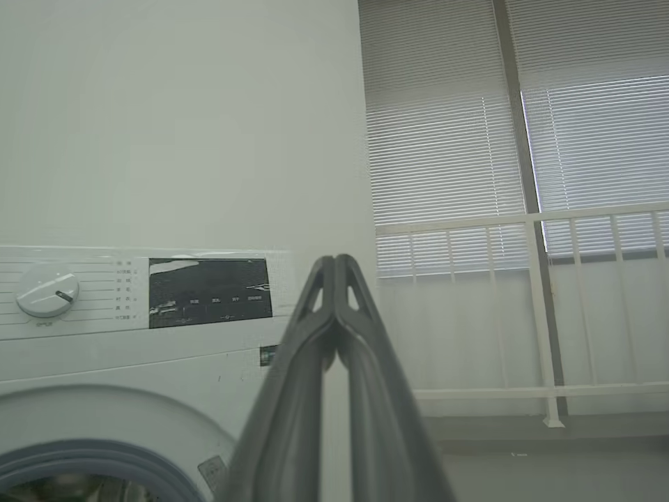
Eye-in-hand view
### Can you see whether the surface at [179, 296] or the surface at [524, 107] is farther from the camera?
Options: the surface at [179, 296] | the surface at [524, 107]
the surface at [524, 107]

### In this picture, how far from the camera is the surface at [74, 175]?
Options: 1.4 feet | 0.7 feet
1.4 feet

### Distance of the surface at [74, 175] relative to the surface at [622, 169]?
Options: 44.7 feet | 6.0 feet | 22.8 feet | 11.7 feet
6.0 feet

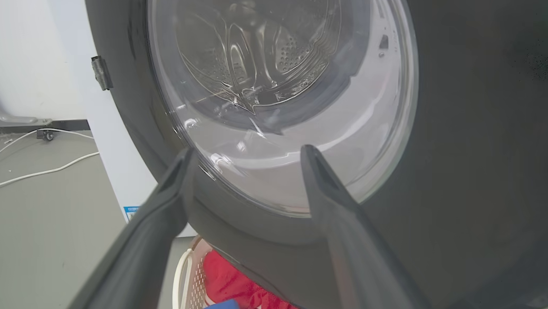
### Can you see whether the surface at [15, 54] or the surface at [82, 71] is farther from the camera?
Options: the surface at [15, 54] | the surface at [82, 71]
the surface at [15, 54]

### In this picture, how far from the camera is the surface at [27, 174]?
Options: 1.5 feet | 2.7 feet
2.7 feet

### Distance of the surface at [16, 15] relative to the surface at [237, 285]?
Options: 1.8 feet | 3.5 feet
3.5 feet

